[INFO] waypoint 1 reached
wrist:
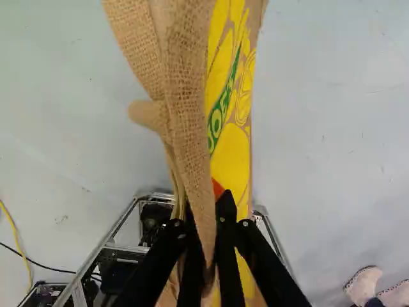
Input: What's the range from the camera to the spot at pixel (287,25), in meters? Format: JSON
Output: {"result_m": 0.459}
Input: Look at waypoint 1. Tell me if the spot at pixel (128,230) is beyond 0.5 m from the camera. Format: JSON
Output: {"result": true}
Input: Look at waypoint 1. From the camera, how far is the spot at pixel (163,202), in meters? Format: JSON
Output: {"result_m": 0.629}
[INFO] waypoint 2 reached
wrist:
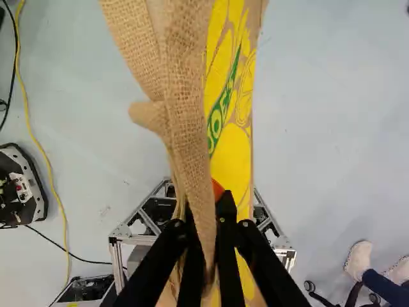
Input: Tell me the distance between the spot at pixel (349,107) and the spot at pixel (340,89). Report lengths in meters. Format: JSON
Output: {"result_m": 0.116}
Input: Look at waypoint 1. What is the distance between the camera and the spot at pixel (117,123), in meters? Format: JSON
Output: {"result_m": 0.586}
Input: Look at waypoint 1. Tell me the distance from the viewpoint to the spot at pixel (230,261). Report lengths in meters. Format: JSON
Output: {"result_m": 0.096}
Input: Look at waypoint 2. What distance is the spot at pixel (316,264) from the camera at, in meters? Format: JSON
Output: {"result_m": 1.132}
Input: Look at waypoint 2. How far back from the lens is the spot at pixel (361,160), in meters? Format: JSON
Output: {"result_m": 0.923}
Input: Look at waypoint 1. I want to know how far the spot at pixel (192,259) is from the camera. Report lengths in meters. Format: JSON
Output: {"result_m": 0.098}
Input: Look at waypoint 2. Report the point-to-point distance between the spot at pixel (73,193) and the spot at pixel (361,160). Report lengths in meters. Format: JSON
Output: {"result_m": 1.885}
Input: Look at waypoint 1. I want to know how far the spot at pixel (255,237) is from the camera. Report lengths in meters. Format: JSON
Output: {"result_m": 0.113}
